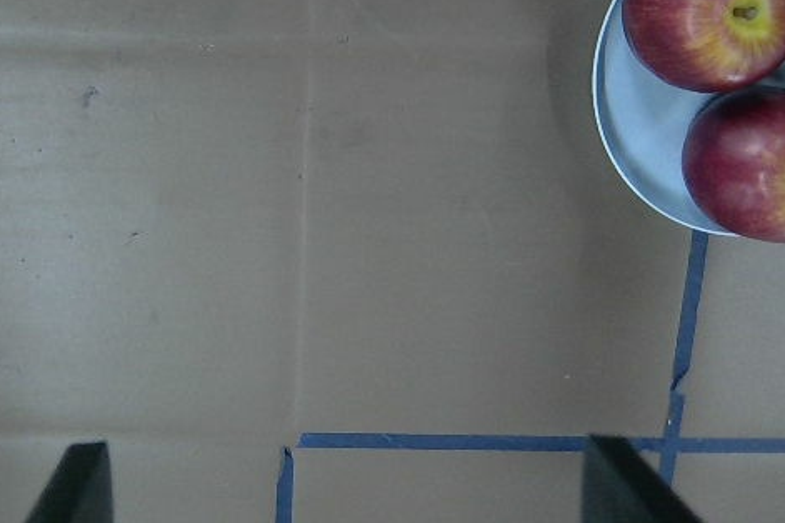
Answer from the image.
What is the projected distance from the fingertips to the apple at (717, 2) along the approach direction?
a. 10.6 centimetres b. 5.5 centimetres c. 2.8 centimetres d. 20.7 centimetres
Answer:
d
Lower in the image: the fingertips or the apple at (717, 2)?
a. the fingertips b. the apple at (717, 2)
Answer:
a
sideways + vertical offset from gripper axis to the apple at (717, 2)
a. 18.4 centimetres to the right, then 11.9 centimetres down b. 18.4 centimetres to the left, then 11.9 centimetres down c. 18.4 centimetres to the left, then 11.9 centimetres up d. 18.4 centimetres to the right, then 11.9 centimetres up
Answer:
d
